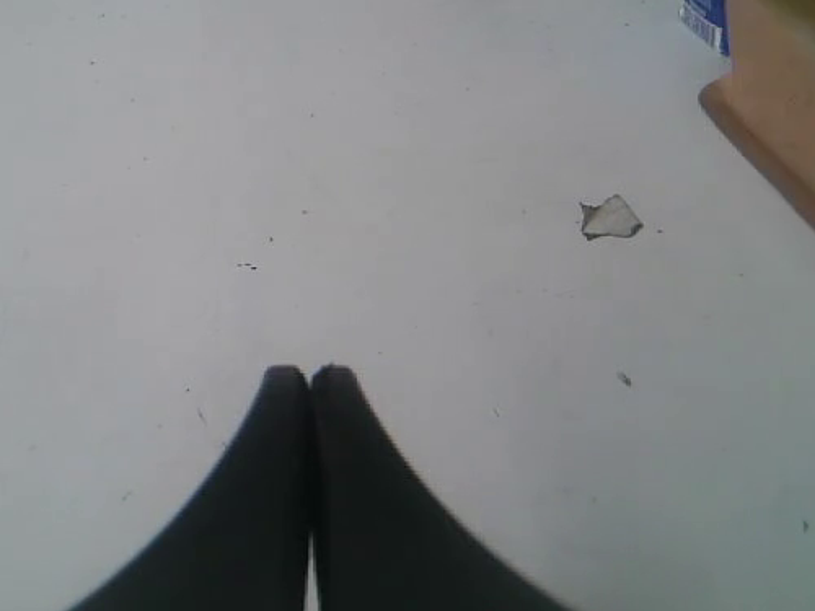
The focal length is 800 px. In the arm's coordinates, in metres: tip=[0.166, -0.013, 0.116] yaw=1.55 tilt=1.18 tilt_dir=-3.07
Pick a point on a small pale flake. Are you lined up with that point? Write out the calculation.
Small pale flake: at (610, 217)
Going straight down, the gripper lands: below the image
Gap right in the image ≈ 0.089 m
Gap up in the image ≈ 0.147 m
Image right, in the arm's axes = (cos(yaw), sin(yaw)) = (cos(1.55), sin(1.55)) = (0.021, 1.000)
Image up, in the arm's axes = (-sin(yaw), cos(yaw)) = (-1.000, 0.021)
Move = gap right × image right + gap up × image up = 0.089 × (0.021, 1.000) + 0.147 × (-1.000, 0.021) = (-0.145, 0.092) m
Goal = tip + move = (0.166, -0.013) + (-0.145, 0.092) = (0.021, 0.079) m
Distance to move = √((-0.145)² + 0.092²) = 0.172 m
Lined up (within 0.02 m)? 0.172 ≥ 0.02, so no
